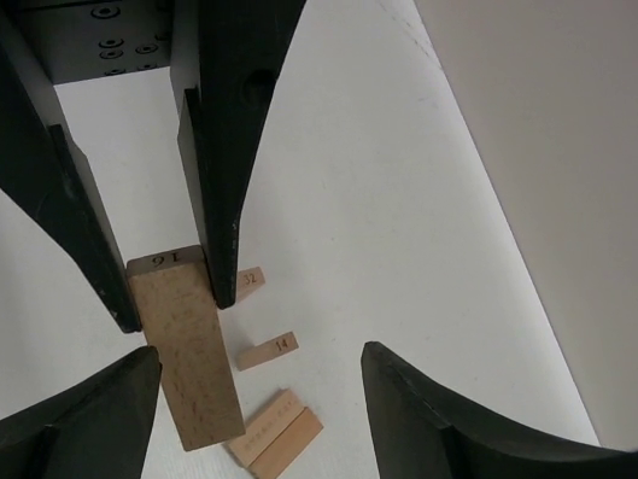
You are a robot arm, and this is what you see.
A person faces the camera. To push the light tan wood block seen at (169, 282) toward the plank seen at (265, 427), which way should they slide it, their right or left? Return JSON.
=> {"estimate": "left"}
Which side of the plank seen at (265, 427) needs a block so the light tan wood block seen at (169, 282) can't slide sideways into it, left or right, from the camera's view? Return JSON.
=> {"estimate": "left"}
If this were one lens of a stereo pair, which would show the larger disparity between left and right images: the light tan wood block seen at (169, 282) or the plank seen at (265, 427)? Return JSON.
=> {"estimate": "the light tan wood block"}
